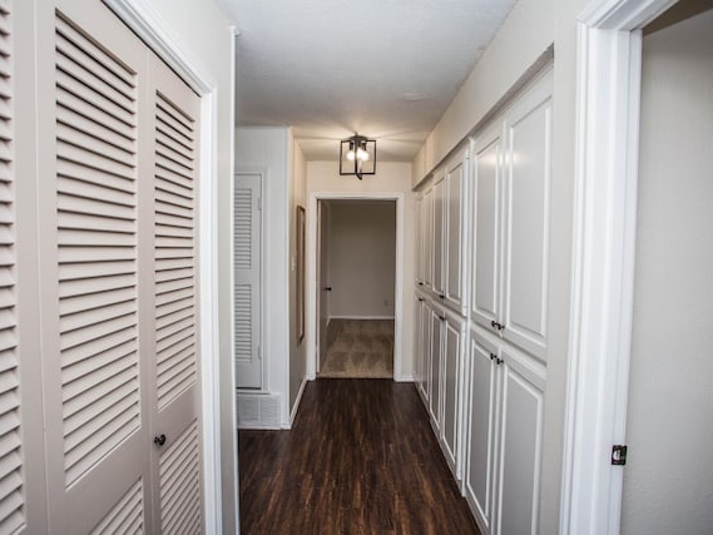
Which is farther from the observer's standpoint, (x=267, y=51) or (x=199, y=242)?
(x=267, y=51)

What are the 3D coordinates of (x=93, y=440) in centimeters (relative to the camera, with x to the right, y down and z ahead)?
(-58, 38, 82)

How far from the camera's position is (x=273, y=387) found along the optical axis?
9.96 feet

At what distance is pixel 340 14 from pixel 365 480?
248 cm

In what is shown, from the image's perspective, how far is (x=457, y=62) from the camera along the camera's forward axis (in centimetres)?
188

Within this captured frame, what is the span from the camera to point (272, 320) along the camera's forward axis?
3041mm

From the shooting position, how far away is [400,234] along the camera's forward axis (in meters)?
4.05

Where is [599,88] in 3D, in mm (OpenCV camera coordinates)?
(600, -443, 934)

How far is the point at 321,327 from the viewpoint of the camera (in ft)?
16.3

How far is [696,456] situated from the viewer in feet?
3.37

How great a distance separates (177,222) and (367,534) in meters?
1.76

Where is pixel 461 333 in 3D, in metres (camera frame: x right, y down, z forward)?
(0.61, 0.39, 2.20)

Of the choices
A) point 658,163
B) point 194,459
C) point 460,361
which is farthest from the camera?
point 460,361

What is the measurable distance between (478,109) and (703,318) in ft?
4.26

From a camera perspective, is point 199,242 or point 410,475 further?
point 410,475

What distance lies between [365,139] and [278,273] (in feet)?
4.28

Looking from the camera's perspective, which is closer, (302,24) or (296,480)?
(302,24)

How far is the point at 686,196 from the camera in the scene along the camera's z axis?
38.7 inches

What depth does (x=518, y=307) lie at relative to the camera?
145cm

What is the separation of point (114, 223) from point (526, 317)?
4.33ft

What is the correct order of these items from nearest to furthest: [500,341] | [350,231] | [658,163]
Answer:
[658,163] < [500,341] < [350,231]

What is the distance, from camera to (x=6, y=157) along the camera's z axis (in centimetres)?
59

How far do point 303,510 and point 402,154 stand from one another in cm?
303
